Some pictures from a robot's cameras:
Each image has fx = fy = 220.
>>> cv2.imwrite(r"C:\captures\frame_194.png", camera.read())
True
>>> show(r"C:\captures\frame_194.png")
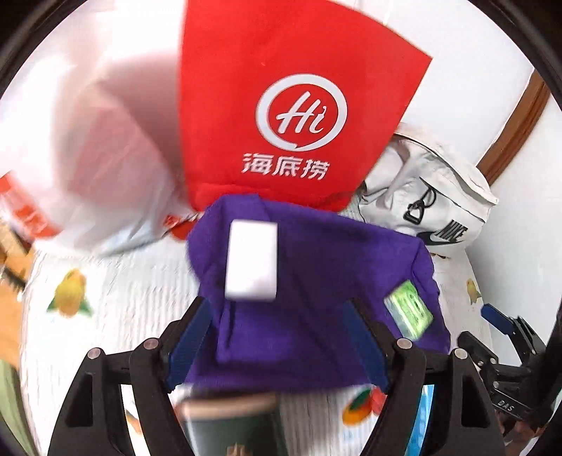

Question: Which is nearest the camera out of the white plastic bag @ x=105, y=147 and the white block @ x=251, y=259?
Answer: the white plastic bag

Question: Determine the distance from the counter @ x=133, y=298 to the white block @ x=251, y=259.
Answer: 5.7 inches

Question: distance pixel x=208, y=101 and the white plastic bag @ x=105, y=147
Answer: 3.8 inches

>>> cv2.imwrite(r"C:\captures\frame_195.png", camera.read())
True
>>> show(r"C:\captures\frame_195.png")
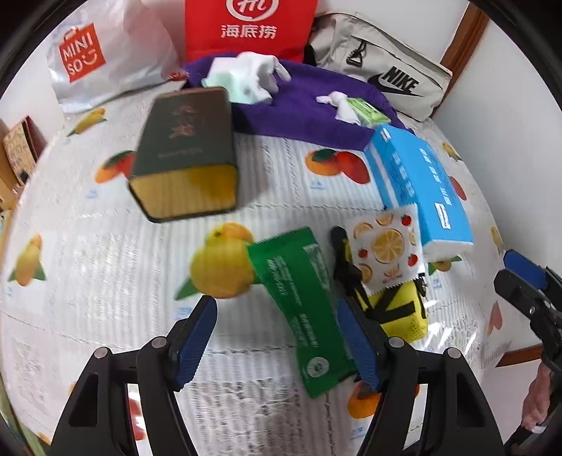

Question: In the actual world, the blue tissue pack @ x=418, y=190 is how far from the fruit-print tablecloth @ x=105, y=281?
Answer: 11.4 inches

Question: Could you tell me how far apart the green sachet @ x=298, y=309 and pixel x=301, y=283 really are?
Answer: 0.7 inches

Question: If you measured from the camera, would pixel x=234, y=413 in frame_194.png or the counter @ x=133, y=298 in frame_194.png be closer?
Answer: pixel x=234, y=413 in frame_194.png

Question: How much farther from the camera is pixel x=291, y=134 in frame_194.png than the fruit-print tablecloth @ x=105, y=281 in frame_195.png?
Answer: 2.1 inches

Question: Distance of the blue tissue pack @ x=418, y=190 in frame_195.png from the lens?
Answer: 6.5 inches

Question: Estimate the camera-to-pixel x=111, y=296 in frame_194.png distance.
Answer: 7.4 inches

